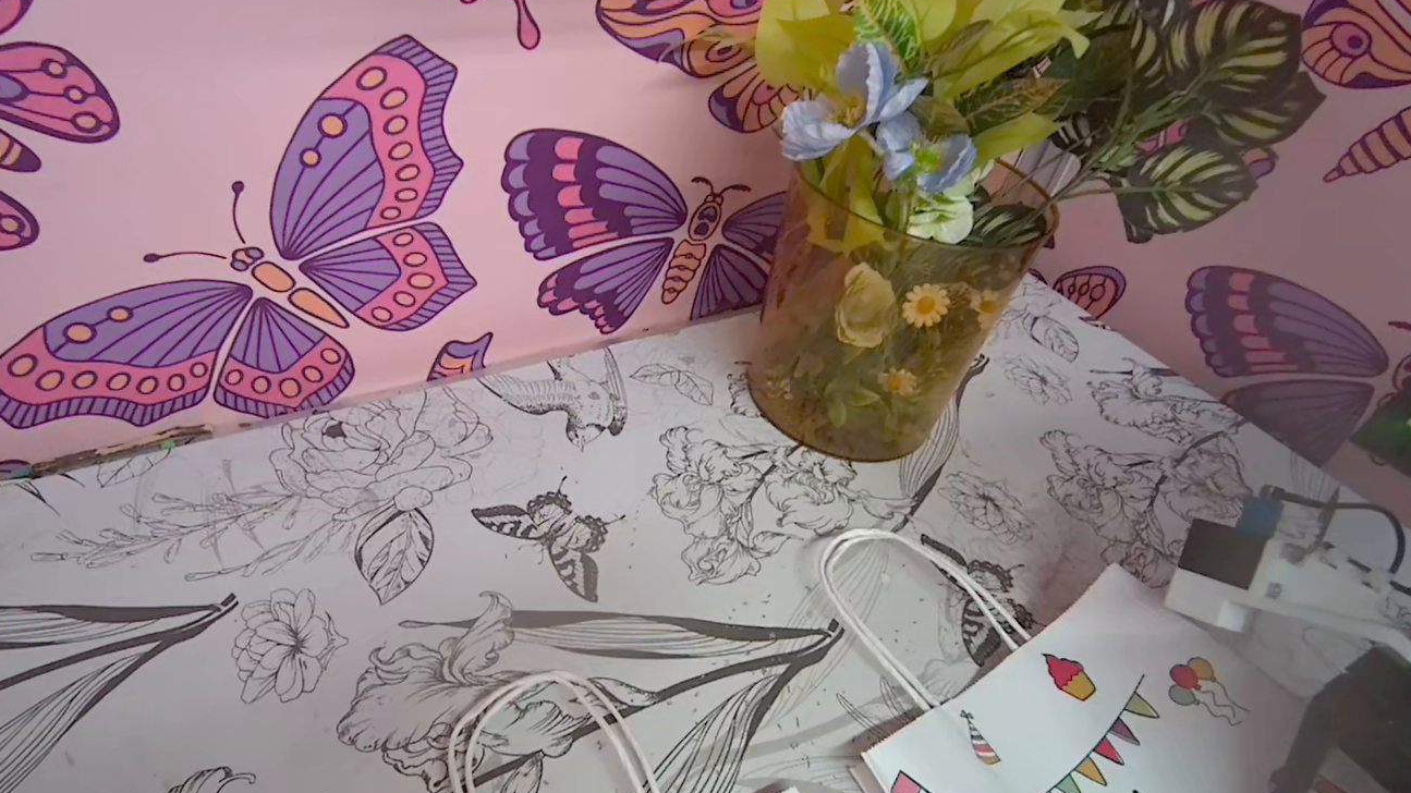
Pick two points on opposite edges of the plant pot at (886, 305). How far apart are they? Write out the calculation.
Real size ≈ 15.1 cm
Opposite edges: (859, 459), (912, 236)
Size in the image = √((912 - 859)² + (459 - 236)²) = 229 px
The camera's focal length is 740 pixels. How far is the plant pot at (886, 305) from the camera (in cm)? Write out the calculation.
Depth = focal length · real size / size in the image = 740 · 15.1 / 229 = 48.8 cm
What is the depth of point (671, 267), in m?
0.61
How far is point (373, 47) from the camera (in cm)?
41.4
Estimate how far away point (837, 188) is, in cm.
43.6
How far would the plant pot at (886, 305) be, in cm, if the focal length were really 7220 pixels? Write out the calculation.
Depth = focal length · real size / size in the image = 7220 · 15.1 / 229 = 476.1 cm
